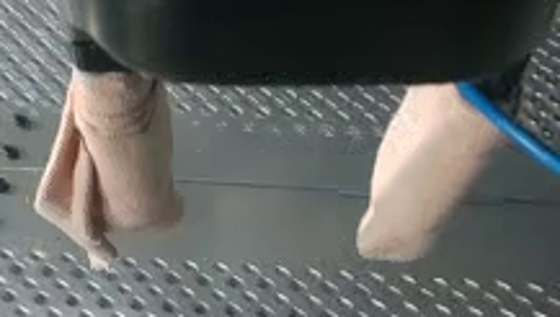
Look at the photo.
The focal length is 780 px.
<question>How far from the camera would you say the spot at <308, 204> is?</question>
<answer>Its depth is about 0.539 metres.</answer>
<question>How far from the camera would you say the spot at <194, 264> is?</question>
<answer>Its depth is about 0.505 metres.</answer>
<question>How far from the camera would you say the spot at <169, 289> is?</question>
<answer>Its depth is about 0.491 metres.</answer>
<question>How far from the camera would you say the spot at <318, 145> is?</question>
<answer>Its depth is about 0.573 metres.</answer>
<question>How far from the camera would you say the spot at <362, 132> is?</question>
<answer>Its depth is about 0.583 metres.</answer>
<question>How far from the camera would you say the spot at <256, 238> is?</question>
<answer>Its depth is about 0.520 metres.</answer>
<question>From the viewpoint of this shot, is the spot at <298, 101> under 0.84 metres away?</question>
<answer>yes</answer>
